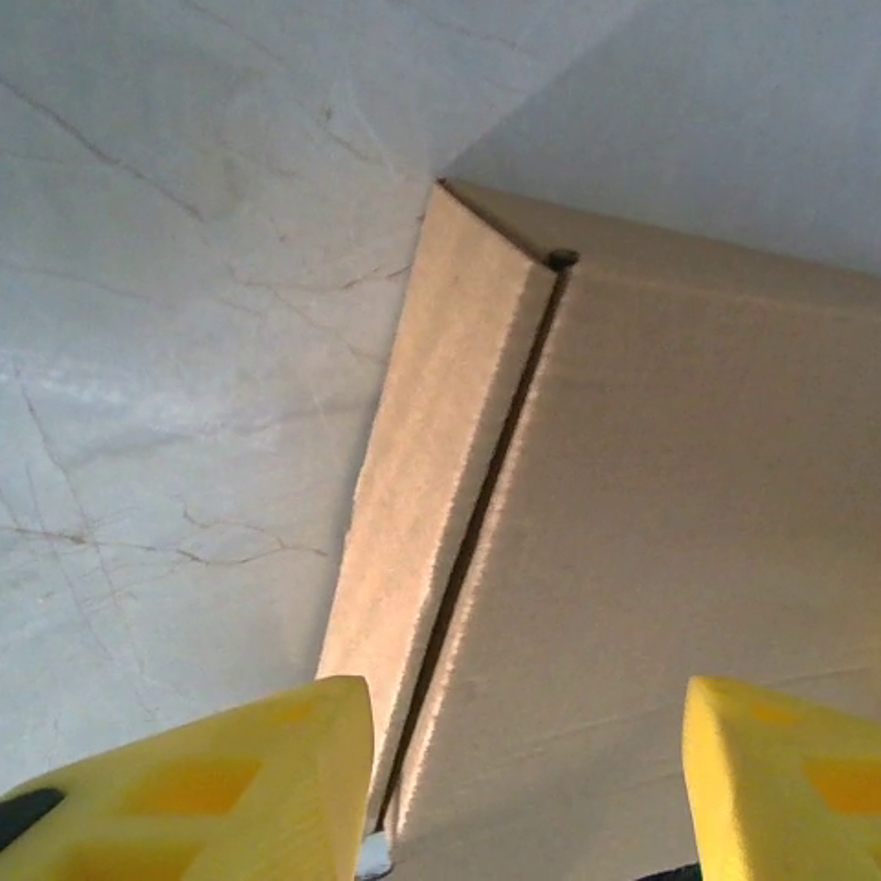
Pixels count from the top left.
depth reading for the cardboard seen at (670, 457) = 6 inches
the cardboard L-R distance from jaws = 1 inch right
